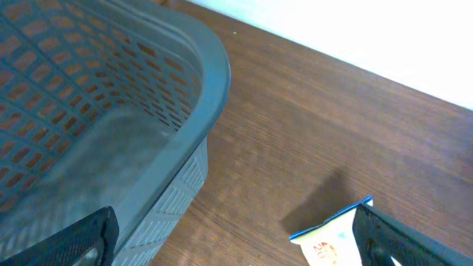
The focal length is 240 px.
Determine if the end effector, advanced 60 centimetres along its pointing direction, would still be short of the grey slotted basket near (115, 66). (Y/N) N
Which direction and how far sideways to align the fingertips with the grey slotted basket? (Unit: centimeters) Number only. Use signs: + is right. -17.6
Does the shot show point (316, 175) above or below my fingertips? above
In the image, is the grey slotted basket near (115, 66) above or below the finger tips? above
